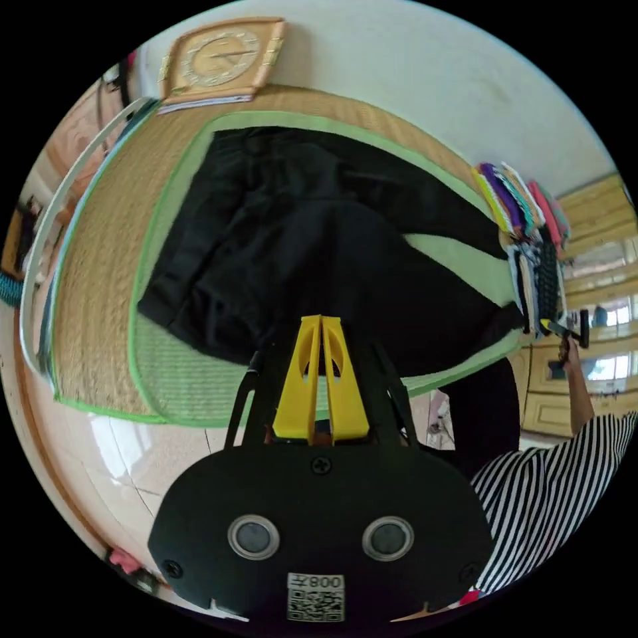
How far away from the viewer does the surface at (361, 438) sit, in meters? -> 0.062 meters
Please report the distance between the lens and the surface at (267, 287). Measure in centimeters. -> 23.8 centimeters
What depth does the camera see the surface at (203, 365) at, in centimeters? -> 21.0 centimeters
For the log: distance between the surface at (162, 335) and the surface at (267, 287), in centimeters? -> 16.2 centimeters
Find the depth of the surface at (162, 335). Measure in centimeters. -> 19.6 centimeters
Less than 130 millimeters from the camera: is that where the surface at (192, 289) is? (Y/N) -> N
